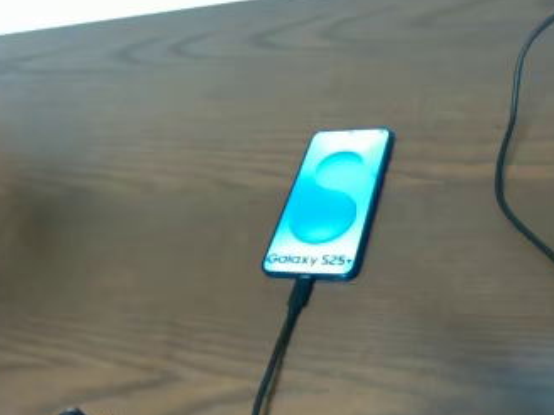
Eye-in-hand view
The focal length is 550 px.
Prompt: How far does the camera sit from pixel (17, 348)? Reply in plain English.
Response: In this image, the depth of pixel (17, 348) is roughly 45.5 centimeters.

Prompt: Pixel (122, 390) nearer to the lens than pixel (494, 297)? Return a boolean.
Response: false

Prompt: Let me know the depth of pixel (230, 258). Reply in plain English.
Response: The z-distance from the camera to pixel (230, 258) is 44.3 centimeters.

